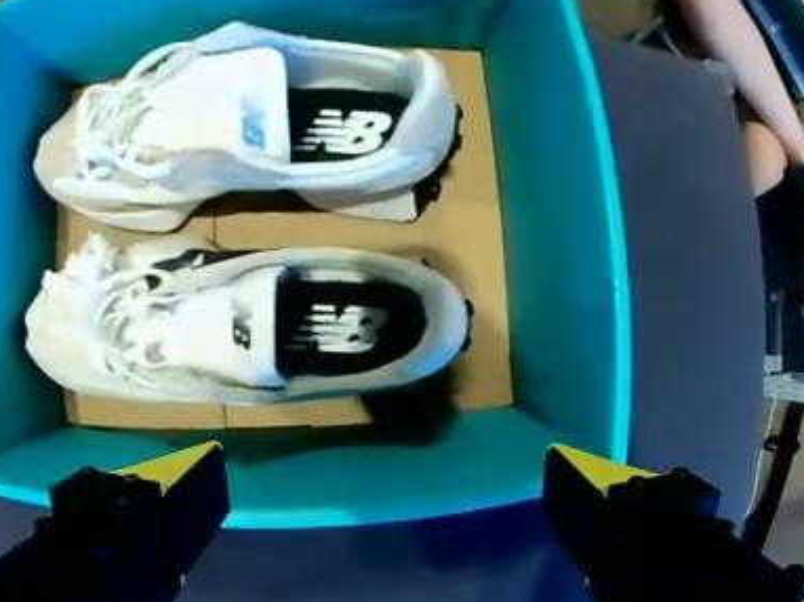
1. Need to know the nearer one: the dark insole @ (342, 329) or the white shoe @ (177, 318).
The white shoe.
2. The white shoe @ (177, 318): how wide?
7.2 centimetres.
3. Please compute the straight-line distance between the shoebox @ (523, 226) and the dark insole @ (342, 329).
13.5 centimetres.
